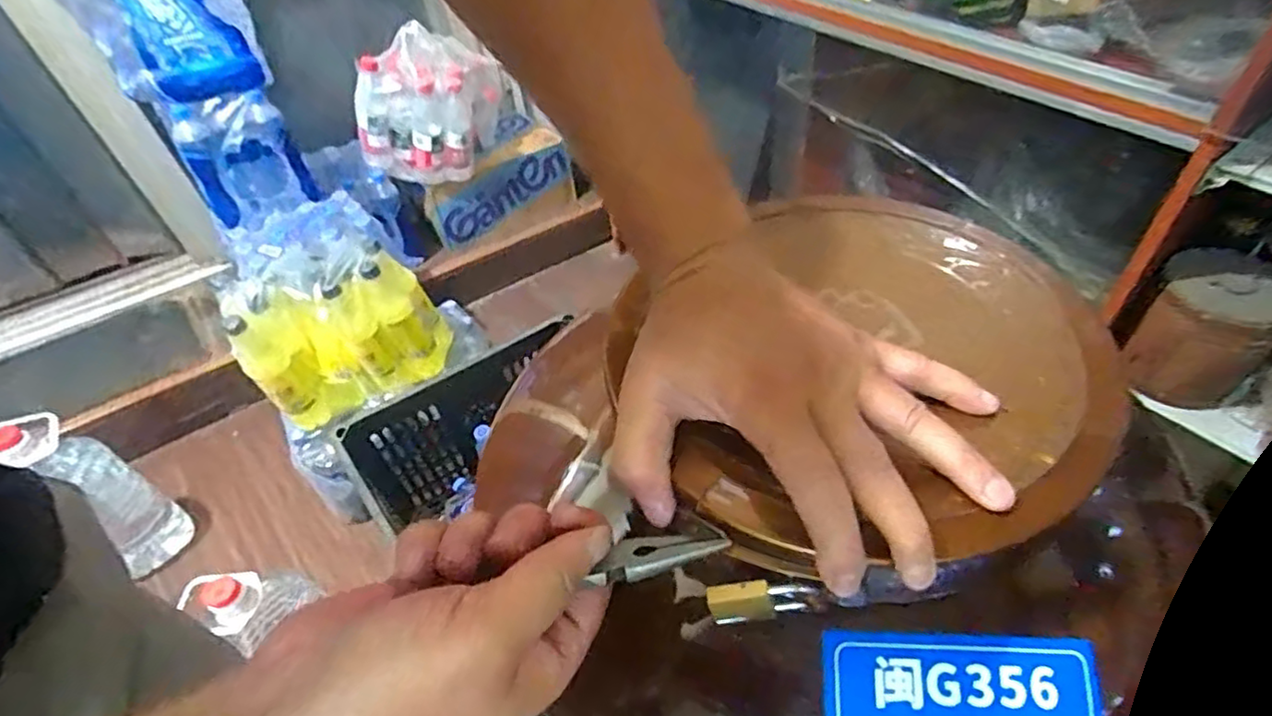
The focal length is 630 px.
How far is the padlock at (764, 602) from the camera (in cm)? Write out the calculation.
Opposite edges: (706, 608), (823, 591)
Actual size ≈ 4.6 cm
Size in the image = √((823 - 706)² + (608 - 591)²) = 118 px
Depth = focal length × actual size / size in the image = 630 × 4.6 / 118 = 24.6 cm
